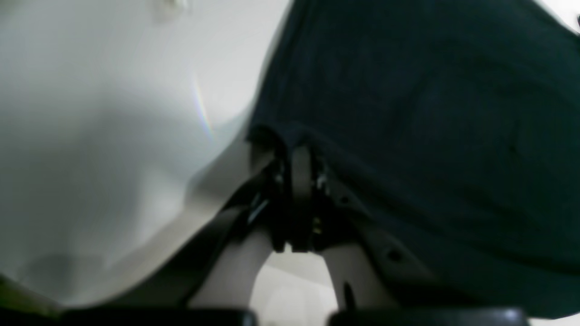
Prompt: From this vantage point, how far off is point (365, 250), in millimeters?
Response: 64 mm

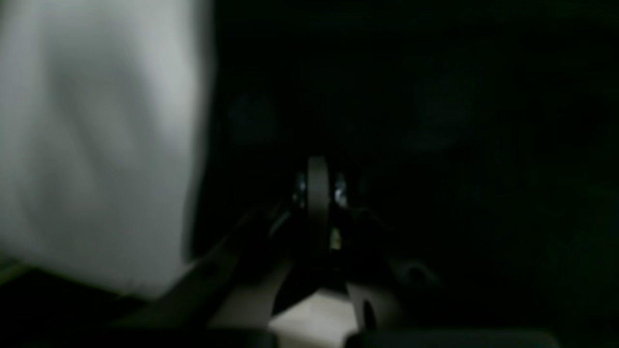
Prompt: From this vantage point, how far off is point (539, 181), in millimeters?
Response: 100 mm

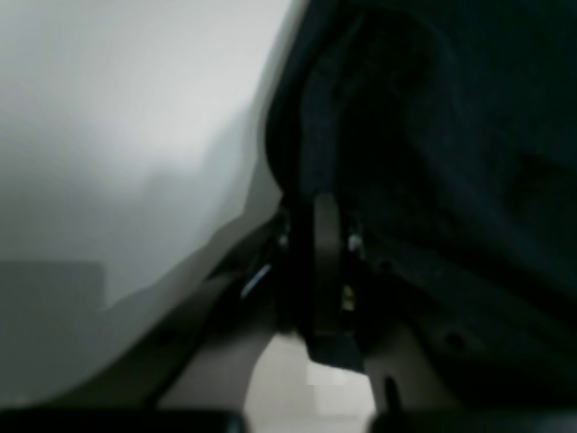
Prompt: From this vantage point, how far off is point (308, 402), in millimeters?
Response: 115 mm

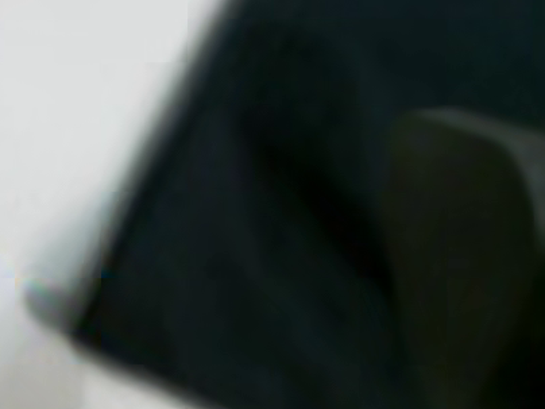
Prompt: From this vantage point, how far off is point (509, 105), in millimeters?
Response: 278 mm

